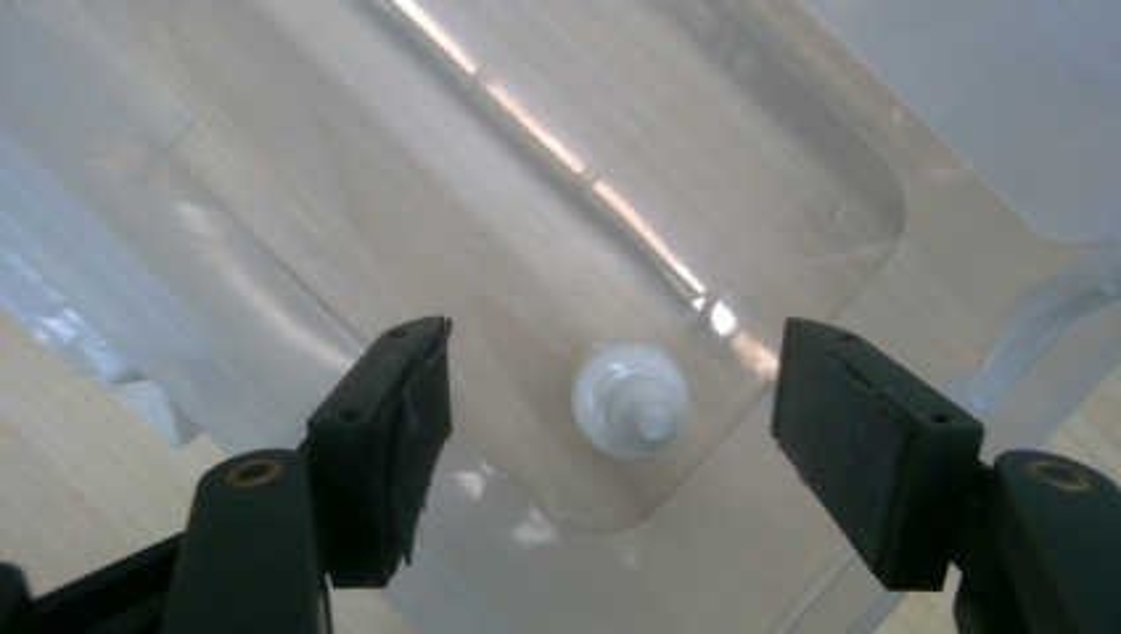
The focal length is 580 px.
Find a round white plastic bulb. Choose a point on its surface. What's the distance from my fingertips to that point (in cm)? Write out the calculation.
Where the fingertips would meet: at (604, 350), depth: about 11.2 cm
Round white plastic bulb: at (627, 381), depth: about 20.1 cm
Forward = object depth - fingertip depth = 20.1 - 11.2 = 8.9 cm
Right of the fingertips: about 1.5 cm
Down from the fingertips: about 1.6 cm
Straight-line distance = sqrt(forward^2 + right^2 + down^2) = sqrt(8.9^2 + 1.5^2 + 1.6^2) = 9.2 cm
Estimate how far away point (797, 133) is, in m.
0.208
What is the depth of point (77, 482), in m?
0.200
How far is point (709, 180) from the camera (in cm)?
20.7
